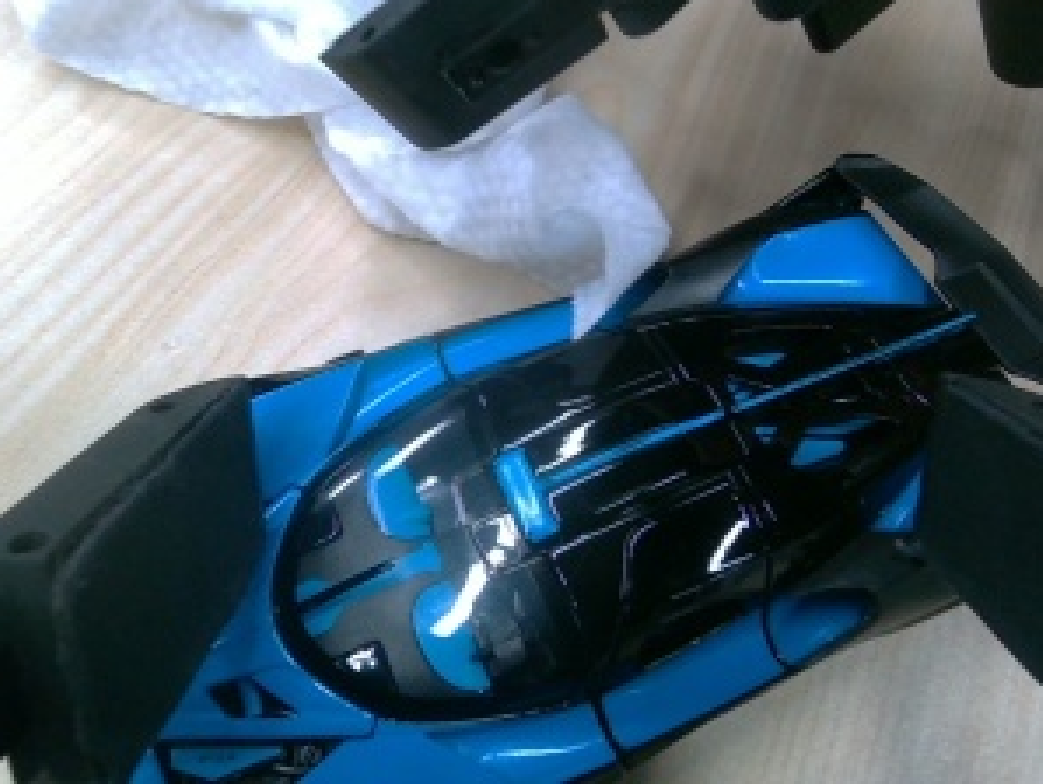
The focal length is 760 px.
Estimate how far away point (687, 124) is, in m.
0.17
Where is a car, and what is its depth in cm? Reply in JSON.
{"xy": [589, 523], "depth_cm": 9.0}
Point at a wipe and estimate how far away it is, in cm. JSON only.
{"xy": [201, 22], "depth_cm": 15.7}
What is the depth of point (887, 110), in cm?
18.5
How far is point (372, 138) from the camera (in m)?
0.14
